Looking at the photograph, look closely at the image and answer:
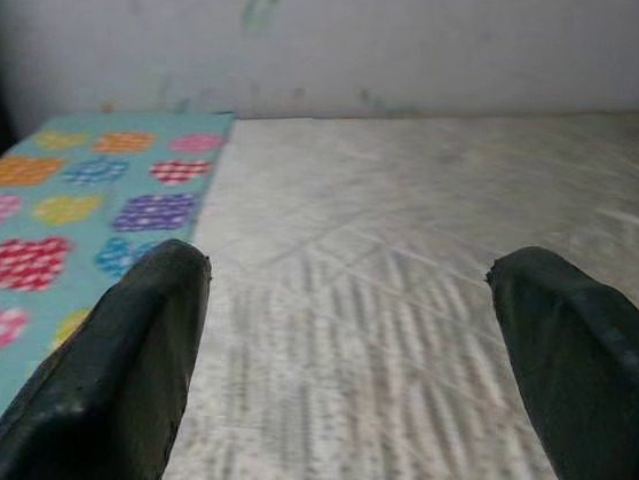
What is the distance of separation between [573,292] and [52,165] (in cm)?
114.9

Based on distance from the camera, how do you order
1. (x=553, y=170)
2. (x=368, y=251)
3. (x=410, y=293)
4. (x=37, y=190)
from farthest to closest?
(x=553, y=170)
(x=37, y=190)
(x=368, y=251)
(x=410, y=293)

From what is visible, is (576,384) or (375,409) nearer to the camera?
(576,384)

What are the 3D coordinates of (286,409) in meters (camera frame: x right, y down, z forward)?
(-0.036, 0.187, 0.497)

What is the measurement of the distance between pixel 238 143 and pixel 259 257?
0.516 metres

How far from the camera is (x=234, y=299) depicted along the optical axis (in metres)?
0.655

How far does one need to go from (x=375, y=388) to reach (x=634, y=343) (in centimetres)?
48.1

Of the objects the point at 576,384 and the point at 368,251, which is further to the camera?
the point at 368,251

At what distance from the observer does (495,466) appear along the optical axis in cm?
44.4

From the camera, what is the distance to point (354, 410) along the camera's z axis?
496 mm

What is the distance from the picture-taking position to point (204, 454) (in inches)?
17.77

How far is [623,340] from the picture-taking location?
0.066 meters

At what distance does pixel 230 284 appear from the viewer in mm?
683

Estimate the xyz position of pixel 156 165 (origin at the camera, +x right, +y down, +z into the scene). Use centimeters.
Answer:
(-37.2, -16.8, 103.3)

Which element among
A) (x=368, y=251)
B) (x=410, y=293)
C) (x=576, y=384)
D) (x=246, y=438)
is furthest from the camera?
(x=368, y=251)

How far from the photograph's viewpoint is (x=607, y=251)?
77.9cm

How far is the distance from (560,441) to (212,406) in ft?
1.556

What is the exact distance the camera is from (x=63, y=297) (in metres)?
0.649

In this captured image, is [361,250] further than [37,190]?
No

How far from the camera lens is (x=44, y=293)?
0.653 metres

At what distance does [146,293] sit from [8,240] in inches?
33.83

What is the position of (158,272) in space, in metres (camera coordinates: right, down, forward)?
(-0.028, 0.006, 0.079)

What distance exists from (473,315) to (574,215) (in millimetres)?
405
